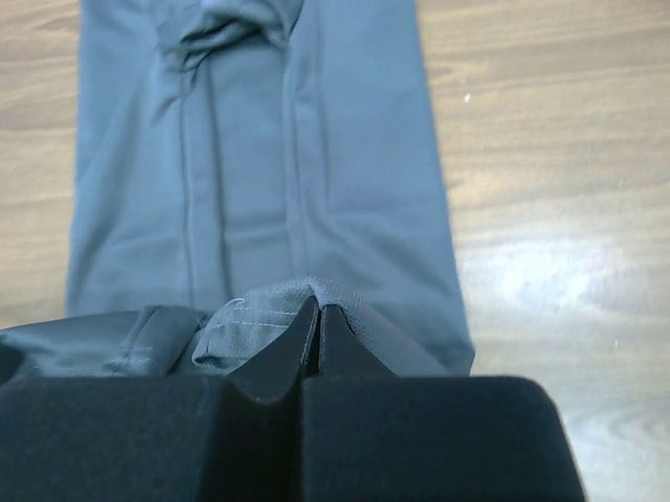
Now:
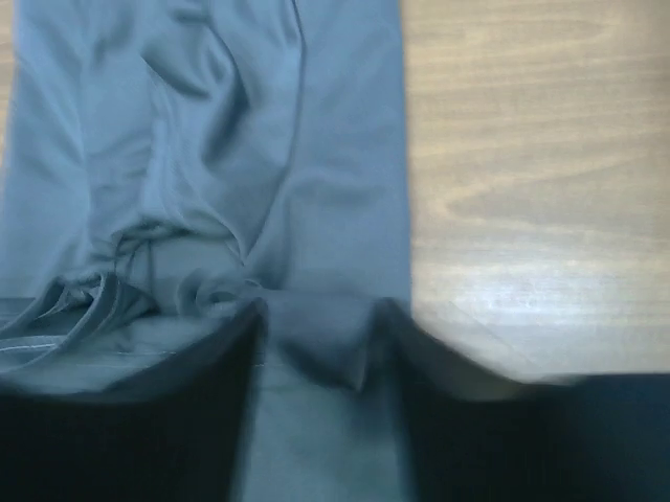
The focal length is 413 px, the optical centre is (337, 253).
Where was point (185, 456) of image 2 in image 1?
on the gripper
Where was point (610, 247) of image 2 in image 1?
out of view
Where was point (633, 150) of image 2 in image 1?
out of view
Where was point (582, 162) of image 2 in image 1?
out of view
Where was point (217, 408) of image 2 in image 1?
on the gripper
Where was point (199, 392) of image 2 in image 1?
on the gripper
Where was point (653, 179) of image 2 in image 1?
out of view
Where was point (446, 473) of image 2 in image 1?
on the gripper
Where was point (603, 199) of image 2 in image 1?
out of view
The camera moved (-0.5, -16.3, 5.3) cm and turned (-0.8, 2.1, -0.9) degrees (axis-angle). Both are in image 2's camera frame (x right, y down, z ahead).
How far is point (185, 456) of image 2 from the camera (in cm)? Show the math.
Same point in image 1: it moves with the camera, so can't triangulate
Estimated depth ≈ 7.3 cm
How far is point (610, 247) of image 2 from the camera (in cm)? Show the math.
Same point in image 1: out of view, so can't triangulate
Estimated depth ≈ 19.8 cm
